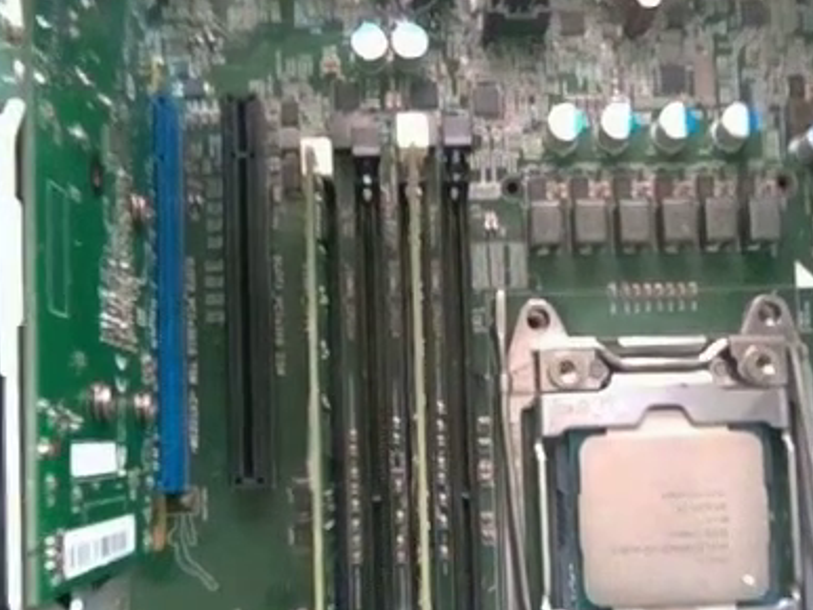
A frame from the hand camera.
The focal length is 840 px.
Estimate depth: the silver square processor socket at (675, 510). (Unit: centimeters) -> Around 19.0 centimeters.
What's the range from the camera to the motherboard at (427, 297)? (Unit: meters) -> Around 0.195 meters.
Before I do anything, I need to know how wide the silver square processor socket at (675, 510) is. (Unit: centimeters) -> Around 4.4 centimeters.
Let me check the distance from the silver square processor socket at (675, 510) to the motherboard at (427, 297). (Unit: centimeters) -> Around 7.5 centimeters.
